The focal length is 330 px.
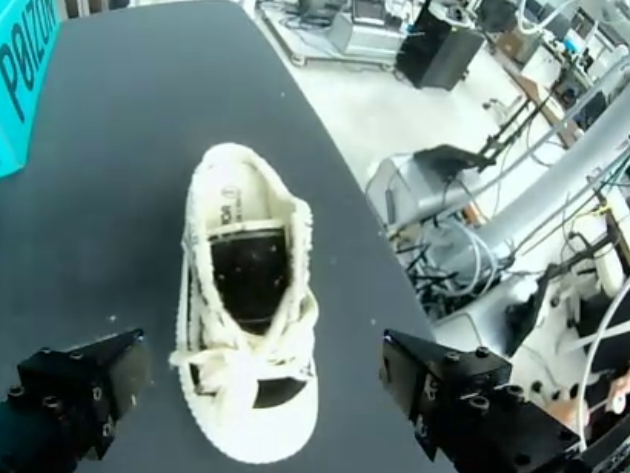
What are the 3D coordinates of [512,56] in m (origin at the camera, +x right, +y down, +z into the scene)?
(3.080, -2.608, 3.641)

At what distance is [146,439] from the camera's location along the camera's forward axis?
19.0 cm

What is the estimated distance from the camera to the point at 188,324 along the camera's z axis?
0.697ft

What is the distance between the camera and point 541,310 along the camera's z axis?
2.425 feet

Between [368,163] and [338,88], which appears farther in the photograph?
[338,88]

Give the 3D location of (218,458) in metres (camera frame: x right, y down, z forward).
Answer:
(-0.067, 0.175, 0.201)

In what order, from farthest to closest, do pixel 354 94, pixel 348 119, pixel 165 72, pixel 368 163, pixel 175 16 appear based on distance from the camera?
pixel 354 94 > pixel 348 119 > pixel 368 163 > pixel 175 16 > pixel 165 72

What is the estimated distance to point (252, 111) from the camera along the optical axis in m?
0.380

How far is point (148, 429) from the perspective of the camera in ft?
0.637

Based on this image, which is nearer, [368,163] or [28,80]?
[28,80]

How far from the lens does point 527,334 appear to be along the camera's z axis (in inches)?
29.22

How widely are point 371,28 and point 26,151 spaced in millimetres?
1973

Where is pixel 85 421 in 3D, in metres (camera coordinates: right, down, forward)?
(-0.053, 0.046, 0.054)

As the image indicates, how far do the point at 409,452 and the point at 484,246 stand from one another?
816mm

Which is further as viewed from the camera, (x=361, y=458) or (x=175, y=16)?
(x=175, y=16)

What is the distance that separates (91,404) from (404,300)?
299 millimetres

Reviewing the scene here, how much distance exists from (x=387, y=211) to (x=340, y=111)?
75.8 cm

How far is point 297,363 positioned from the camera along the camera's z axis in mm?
193

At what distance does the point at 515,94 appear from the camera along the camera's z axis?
2897mm

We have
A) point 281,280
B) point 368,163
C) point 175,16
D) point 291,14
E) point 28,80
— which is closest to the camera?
point 281,280

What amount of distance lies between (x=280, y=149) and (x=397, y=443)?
1.090ft

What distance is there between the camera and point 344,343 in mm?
279

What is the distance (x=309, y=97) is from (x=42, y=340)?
5.414 feet
